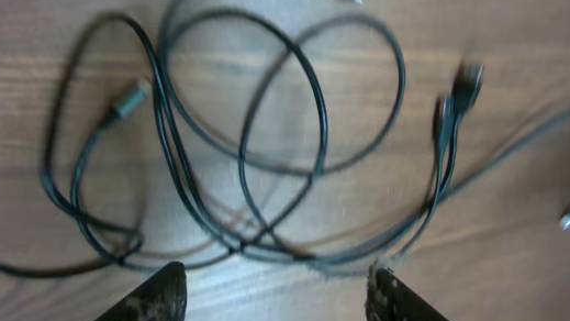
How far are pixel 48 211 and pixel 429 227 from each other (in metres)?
0.318

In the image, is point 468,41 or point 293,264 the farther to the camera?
point 293,264

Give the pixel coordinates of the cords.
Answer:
[242,156]

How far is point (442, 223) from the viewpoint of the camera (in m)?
0.335

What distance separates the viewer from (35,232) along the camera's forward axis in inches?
10.28

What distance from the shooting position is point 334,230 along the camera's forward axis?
31.3 centimetres

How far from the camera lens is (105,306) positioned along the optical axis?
294mm

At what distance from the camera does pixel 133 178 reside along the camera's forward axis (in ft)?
0.860

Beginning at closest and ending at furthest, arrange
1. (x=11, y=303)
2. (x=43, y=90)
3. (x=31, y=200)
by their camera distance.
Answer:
(x=43, y=90) < (x=31, y=200) < (x=11, y=303)

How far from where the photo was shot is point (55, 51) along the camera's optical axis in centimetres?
22.5

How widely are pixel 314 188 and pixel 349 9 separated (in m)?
0.139

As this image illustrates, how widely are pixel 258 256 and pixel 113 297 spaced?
4.86 inches

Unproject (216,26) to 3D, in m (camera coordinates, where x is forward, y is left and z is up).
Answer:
(0.239, 0.046, 0.090)

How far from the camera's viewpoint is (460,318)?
0.383 m

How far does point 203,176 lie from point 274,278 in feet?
0.379

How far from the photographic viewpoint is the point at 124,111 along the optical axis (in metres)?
0.244

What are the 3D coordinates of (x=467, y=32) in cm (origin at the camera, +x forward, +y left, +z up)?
(27.6, -14.2, 10.0)
